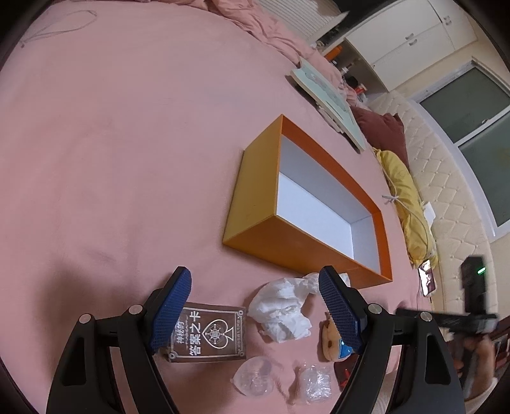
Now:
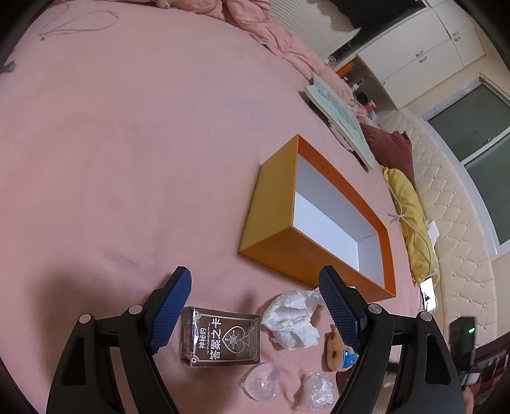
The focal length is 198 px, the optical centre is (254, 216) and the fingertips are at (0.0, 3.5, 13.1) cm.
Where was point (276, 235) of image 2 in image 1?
[260, 224]
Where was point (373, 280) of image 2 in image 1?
[368, 266]
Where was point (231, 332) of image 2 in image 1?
[212, 325]
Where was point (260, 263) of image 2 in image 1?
[245, 252]
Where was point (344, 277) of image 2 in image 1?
[337, 265]
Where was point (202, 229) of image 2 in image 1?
[181, 220]
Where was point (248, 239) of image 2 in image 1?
[231, 228]
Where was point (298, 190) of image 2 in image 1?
[284, 172]
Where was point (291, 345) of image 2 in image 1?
[280, 337]
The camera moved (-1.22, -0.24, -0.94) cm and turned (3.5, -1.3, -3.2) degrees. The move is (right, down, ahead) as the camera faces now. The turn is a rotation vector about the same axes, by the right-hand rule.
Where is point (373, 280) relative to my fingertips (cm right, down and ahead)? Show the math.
Same point in image 1: (368, 266)
Lens distortion: too large to triangulate
Depth ≈ 26.3 cm
Right of the camera ≈ 19.1 cm
Down from the camera ≈ 10.2 cm
Offset = (right, down, depth) - fingertips = (19.1, 10.2, 26.3) - (0.0, 3.5, 13.1) = (19.1, 6.7, 13.2) cm
Between the fingers? no
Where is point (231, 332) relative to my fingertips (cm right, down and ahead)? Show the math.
Same point in image 1: (212, 325)
Lens distortion: too large to triangulate
Depth ≈ 11.4 cm
Right of the camera ≈ -1.5 cm
Down from the camera ≈ 7.7 cm
Offset = (right, down, depth) - fingertips = (-1.5, 7.7, 11.4) - (0.0, 3.5, 13.1) = (-1.5, 4.2, -1.7) cm
Between the fingers? no
